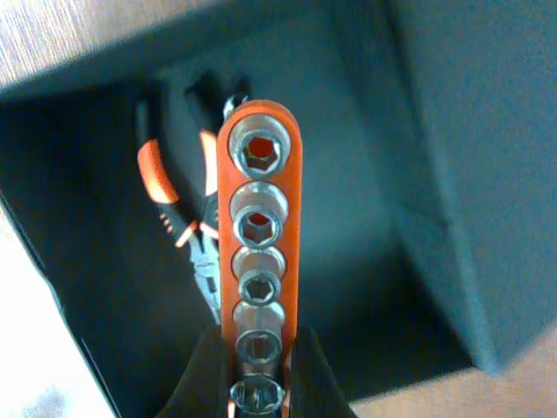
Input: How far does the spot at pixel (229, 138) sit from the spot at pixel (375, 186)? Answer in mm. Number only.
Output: 185
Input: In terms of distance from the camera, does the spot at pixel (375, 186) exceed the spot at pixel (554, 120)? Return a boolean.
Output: True
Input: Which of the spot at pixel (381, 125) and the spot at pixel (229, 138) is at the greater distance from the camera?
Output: spot at pixel (381, 125)
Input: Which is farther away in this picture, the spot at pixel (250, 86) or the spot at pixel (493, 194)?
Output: spot at pixel (250, 86)
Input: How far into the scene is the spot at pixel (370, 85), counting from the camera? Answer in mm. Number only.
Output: 196
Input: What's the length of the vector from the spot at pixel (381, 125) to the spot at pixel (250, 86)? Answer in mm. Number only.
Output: 81
